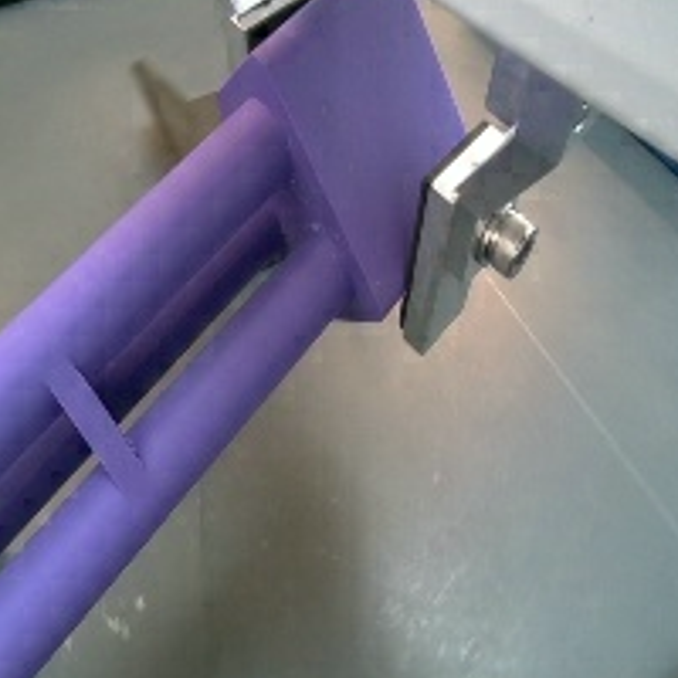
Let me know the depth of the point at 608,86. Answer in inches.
2.5
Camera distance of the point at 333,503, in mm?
220
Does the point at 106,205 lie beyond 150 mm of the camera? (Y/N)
Y.
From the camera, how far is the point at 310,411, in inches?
9.5
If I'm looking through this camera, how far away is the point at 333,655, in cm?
19.3
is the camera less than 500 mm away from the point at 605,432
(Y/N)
Y.
